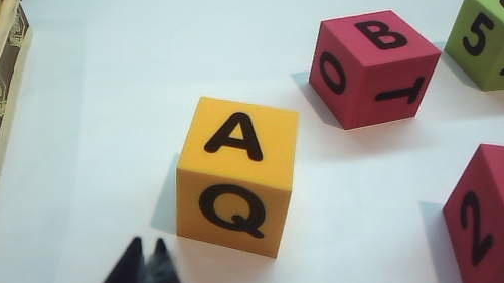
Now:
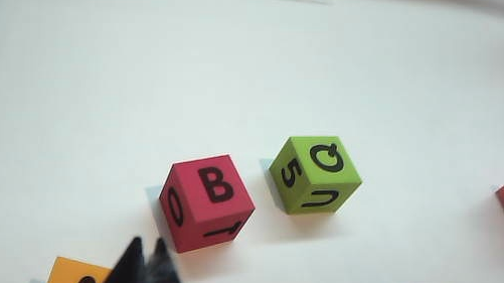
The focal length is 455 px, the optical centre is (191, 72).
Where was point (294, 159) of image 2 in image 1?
[479, 15]
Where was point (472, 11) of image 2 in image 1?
out of view
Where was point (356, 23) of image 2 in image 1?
out of view
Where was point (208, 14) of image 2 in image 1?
out of view
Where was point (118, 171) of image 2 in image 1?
[255, 61]
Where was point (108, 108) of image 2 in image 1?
[234, 12]
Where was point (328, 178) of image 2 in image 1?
out of view
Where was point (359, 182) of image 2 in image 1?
out of view
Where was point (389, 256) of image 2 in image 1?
out of view
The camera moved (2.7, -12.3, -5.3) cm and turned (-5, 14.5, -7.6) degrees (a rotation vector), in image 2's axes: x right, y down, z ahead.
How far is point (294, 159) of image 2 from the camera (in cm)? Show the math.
In image 1: (479, 15)
Lens distortion: small
Corrected for the turn = (479, 15) rotated by (5, -14.5, 7.6) degrees = (346, 11)
Disparity in y = 11 − 159 = -148 px
Pixels from centre = 11 − 72 = -61 px
Depth = (focal length × move down − pixels from centre × move ahead) ÷ disparity = (455 × (-12.3) − (-61) × (-5.3)) ÷ (-148) = (-5596.5 − 323.3) ÷ (-148) = -5919.8 ÷ (-148) = 40.0 cm
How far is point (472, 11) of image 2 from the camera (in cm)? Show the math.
In image 1: out of view, so can't triangulate
Estimated depth ≈ 83.8 cm
